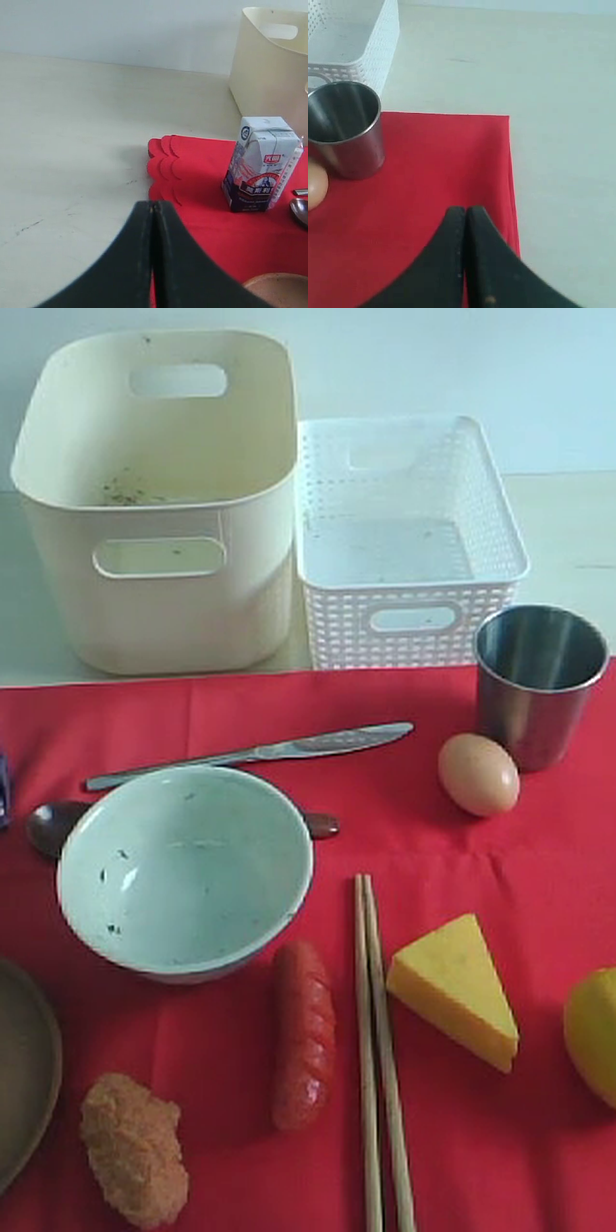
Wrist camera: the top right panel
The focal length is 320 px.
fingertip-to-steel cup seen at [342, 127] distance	27 centimetres
